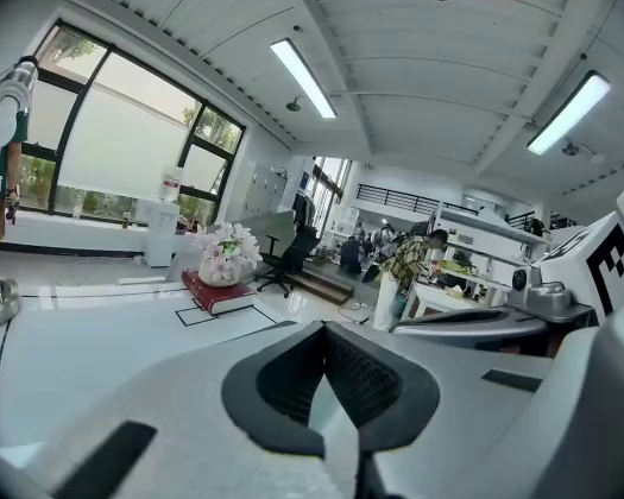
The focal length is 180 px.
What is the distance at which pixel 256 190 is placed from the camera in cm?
292.2

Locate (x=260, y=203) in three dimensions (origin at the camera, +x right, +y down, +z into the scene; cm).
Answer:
(-93.7, -82.4, 312.9)

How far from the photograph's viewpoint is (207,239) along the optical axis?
46.5 cm

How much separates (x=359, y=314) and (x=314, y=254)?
5.948 feet

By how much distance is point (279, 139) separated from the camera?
342.3 cm

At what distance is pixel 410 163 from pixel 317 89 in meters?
2.155

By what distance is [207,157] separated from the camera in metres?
2.627

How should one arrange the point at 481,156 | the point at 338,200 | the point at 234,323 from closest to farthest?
1. the point at 234,323
2. the point at 481,156
3. the point at 338,200

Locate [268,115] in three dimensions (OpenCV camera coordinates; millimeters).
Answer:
(-881, -2550, 2860)

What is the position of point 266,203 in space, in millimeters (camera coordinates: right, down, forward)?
(-857, -854, 3249)

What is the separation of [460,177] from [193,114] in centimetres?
456.9

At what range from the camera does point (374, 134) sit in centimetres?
257.0

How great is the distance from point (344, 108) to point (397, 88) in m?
0.899

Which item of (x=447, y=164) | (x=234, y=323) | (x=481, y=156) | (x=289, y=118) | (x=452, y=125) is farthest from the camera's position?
(x=289, y=118)

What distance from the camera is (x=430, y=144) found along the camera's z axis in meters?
2.217

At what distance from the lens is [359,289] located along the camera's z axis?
325.7 centimetres

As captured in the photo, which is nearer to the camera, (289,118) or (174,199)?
(174,199)

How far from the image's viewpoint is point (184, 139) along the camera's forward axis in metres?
2.174

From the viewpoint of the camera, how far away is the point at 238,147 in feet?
9.754

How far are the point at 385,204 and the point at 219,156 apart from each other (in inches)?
163.06

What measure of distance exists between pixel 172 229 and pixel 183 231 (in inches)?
19.03

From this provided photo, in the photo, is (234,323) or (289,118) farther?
(289,118)

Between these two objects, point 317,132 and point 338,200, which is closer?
point 317,132
